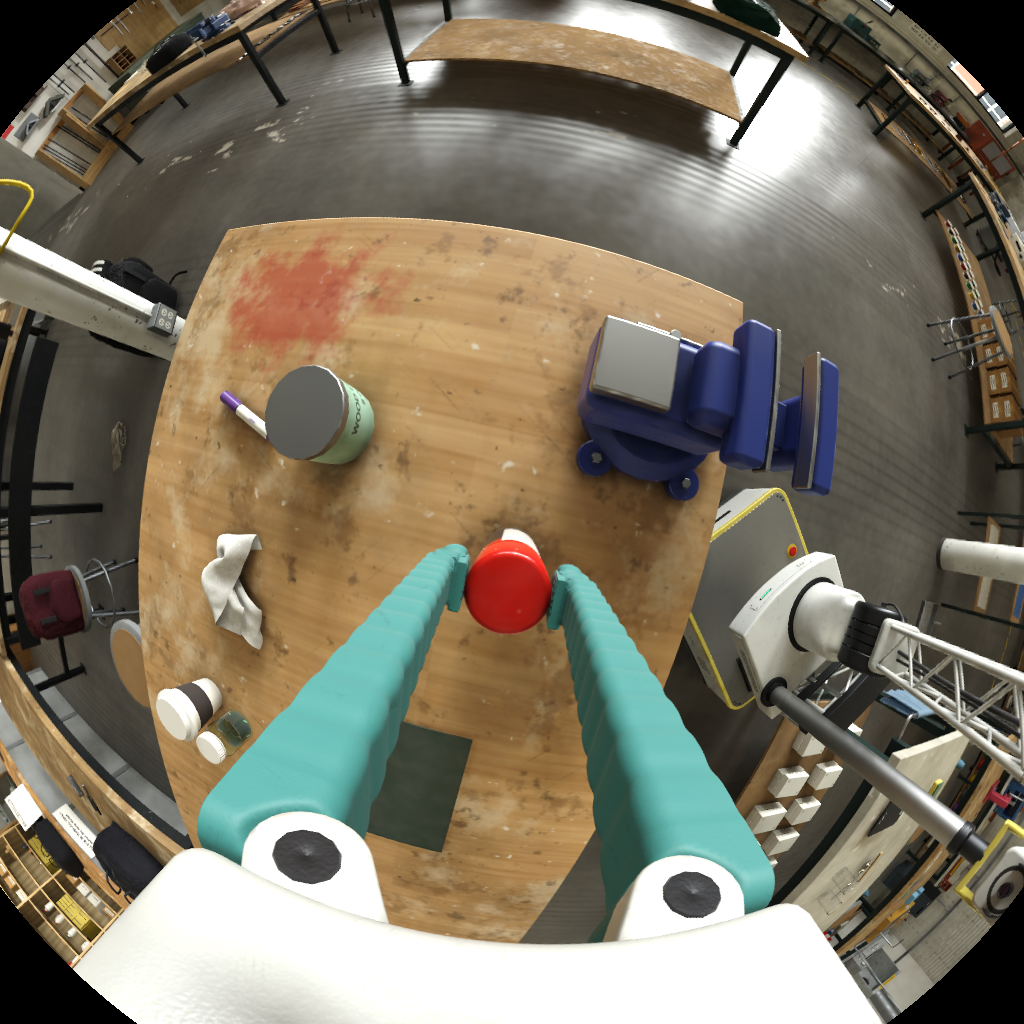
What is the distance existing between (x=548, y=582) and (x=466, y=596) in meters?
0.060

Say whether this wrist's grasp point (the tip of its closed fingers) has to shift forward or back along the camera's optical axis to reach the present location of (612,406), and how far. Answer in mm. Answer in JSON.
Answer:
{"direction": "forward", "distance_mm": 55}

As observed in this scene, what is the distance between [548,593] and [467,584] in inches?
2.30

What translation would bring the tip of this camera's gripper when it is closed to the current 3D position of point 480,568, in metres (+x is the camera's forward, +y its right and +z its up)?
(-0.029, -0.019, 0.018)

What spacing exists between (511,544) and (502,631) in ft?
0.226

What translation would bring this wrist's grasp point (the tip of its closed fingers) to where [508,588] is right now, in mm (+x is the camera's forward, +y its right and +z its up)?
(-29, 1, 4)

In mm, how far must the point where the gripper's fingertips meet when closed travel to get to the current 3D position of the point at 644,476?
243

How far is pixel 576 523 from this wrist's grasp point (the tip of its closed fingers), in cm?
19.5

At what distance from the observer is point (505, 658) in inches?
18.73

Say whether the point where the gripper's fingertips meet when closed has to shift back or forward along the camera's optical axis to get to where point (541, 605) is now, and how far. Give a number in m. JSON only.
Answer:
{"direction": "back", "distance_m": 0.028}

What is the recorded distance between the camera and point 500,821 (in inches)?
19.22

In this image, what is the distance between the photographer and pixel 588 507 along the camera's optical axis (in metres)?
0.468

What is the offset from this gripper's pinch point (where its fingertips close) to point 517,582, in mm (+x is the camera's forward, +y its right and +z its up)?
(-29, 7, 8)

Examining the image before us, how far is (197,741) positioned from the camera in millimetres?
384

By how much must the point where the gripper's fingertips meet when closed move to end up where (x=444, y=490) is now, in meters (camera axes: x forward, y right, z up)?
(0.170, -0.080, 0.085)

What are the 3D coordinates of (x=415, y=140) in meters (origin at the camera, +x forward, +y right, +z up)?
(1.256, -0.496, 1.908)

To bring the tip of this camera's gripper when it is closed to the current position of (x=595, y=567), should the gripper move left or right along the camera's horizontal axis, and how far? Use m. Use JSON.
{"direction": "right", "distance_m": 0.108}

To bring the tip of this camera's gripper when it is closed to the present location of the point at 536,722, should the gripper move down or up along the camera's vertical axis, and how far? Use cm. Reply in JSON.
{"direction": "down", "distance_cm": 23.6}

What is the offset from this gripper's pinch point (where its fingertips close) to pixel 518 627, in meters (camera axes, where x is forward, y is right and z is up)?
(-0.028, 0.008, -0.026)

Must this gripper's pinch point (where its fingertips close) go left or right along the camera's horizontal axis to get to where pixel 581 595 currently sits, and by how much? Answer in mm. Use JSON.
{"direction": "right", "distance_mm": 47}
